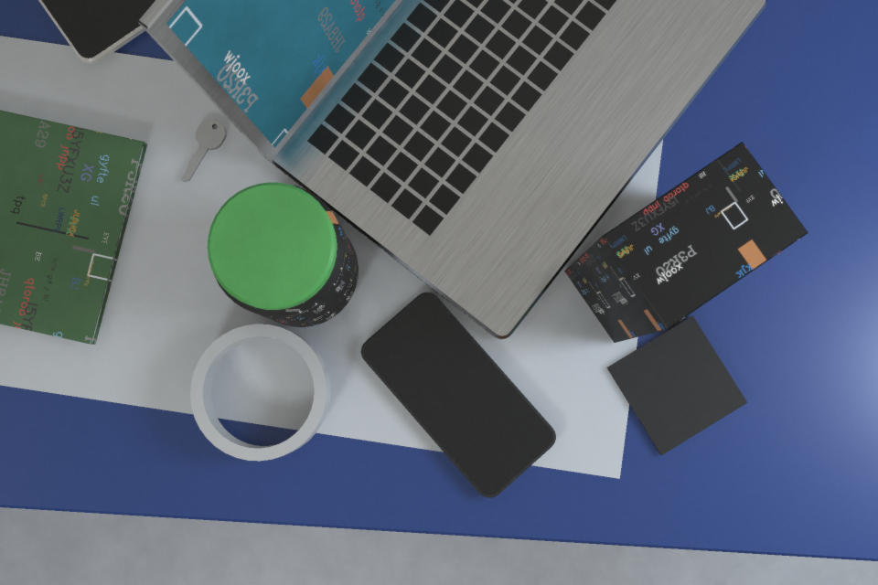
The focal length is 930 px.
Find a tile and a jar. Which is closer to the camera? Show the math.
Tile: pixel (677, 385), depth ≈ 65.5 cm
Jar: pixel (283, 255), depth ≈ 53.8 cm
Comparison: 53.8 < 65.5
Closer: jar
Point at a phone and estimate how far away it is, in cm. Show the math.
Position in the image: (458, 395)
Opposite edges: (391, 318), (524, 470)
Size in pixels = √((524 − 391)² + (470 − 318)²) = 202 px
Real size ≈ 14.0 cm
Distance from the camera = focal length × real size / size in pixels = 930 × 14.0 / 202 = 64.5 cm
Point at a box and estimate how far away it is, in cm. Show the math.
Position in the image: (685, 247)
Opposite edges: (652, 202), (716, 295)
Size in pixels = √((716 − 652)² + (295 − 202)²) = 113 px
Real size ≈ 6.1 cm
Distance from the camera = focal length × real size / size in pixels = 930 × 6.1 / 113 = 50.2 cm
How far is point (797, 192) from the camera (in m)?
0.67
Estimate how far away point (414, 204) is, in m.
0.66
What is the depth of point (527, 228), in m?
0.66
